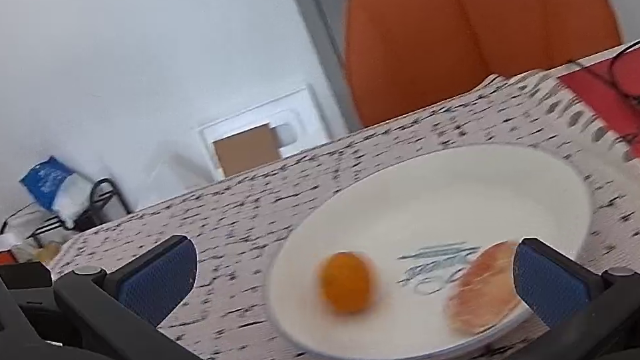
### When passing the pink-orange grapefruit wedge over to the small orange fruit @ 346,281, does the object travel leftward in the photo?
yes

### Which way in the image would the pink-orange grapefruit wedge need to slide to cover the small orange fruit @ 346,281, right or left?
left

